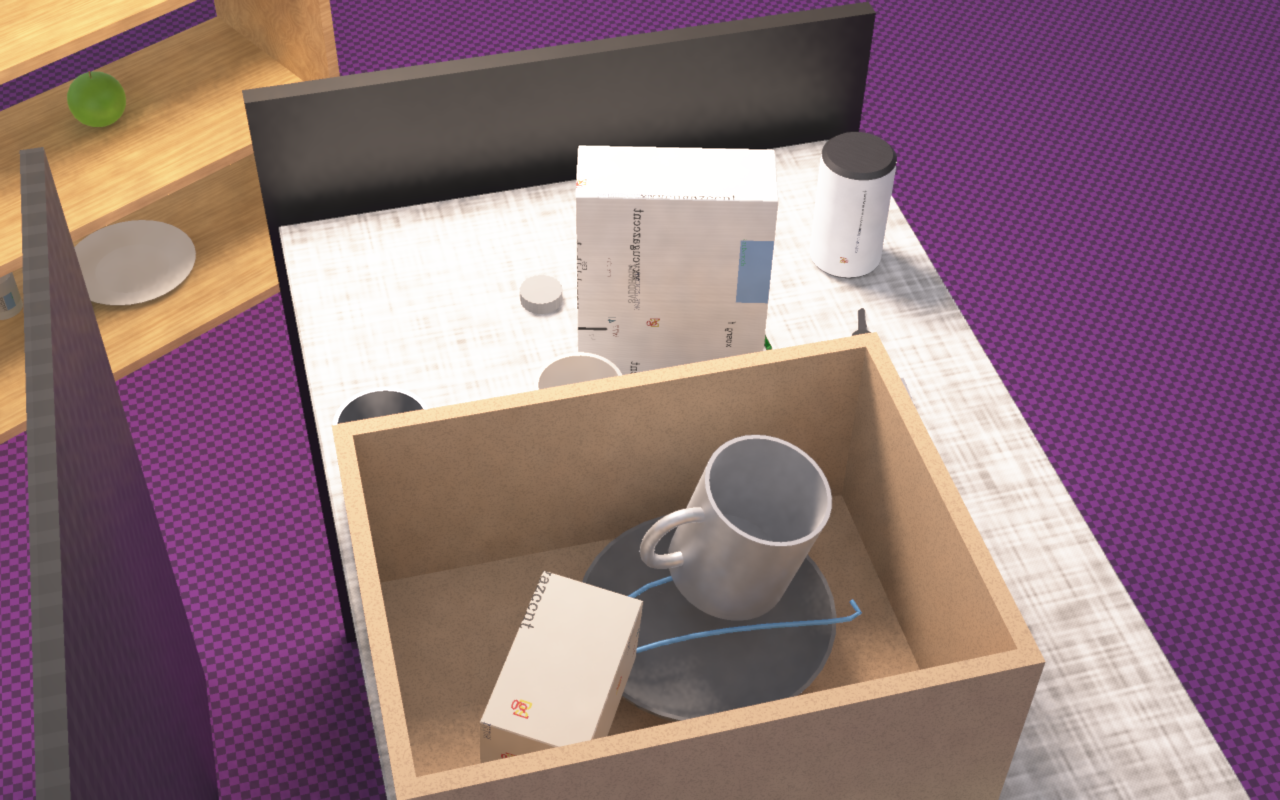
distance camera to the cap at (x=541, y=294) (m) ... 1.46
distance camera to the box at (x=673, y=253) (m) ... 1.27
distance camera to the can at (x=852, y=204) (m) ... 1.43
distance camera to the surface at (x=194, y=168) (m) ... 2.24
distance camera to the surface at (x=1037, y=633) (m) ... 1.23
